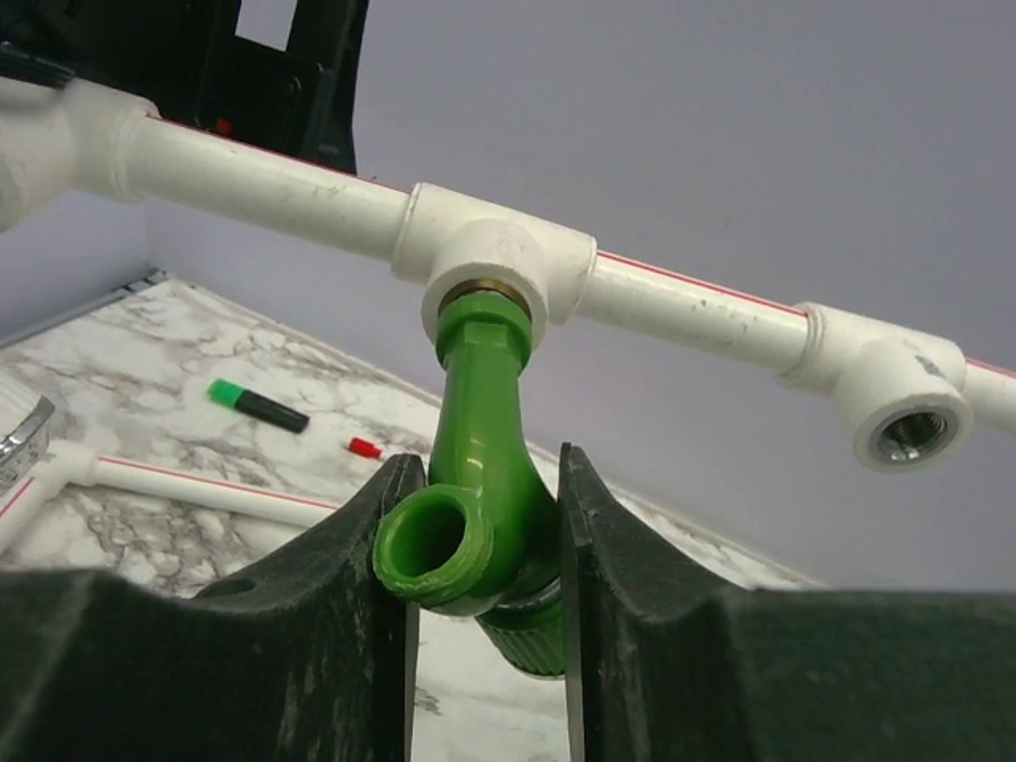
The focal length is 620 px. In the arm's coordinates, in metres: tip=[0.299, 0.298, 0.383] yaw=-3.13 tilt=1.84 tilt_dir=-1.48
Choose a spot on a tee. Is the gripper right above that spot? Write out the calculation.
Tee: at (492, 262)
Where the gripper would land: (488, 467)
Offset right in the image ≈ -0.007 m
Offset up in the image ≈ 0.053 m
Image right, in the arm's axes = (cos(yaw), sin(yaw)) = (cos(-3.13), sin(-3.13)) = (-1.000, -0.012)
Image up, in the arm's axes = (-sin(yaw), cos(yaw)) = (0.012, -1.000)
Move = offset right * image right + offset up * image up = -0.007 * (-1.000, -0.012) + 0.053 * (0.012, -1.000) = (0.008, -0.053) m
New position = tip + move = (0.299, 0.298) + (0.008, -0.053) = (0.307, 0.245) m
Distance to move = sqrt(0.008^2 + (-0.053)^2) = 0.054 m
Lined up (within 0.02 m)? 0.054 >= 0.02, so no
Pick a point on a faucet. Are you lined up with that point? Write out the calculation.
Faucet: at (477, 461)
Where the gripper would land: (488, 467)
Offset right in the image ≈ -0.004 m
Offset up in the image ≈ -0.015 m
Image right, in the arm's axes = (cos(yaw), sin(yaw)) = (cos(-3.13), sin(-3.13)) = (-1.000, -0.012)
Image up, in the arm's axes = (-sin(yaw), cos(yaw)) = (0.012, -1.000)
Move = offset right * image right + offset up * image up = -0.004 * (-1.000, -0.012) + (-0.015) * (0.012, -1.000) = (0.004, 0.015) m
New position = tip + move = (0.299, 0.298) + (0.004, 0.015) = (0.303, 0.313) m
Distance to move = sqrt(0.004^2 + 0.015^2) = 0.016 m
Lined up (within 0.02 m)? 0.016 < 0.02, so yes
